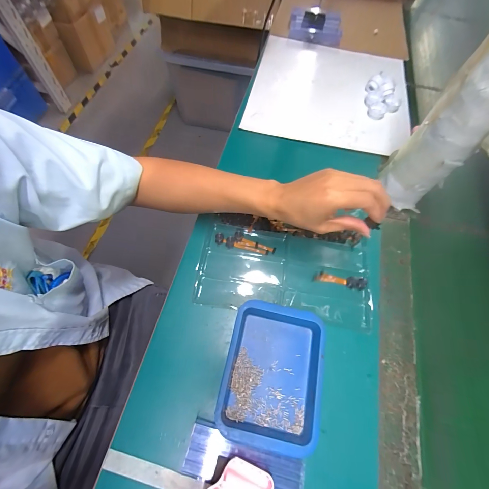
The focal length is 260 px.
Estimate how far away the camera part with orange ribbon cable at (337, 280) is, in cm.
39.4
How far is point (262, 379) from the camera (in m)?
0.31
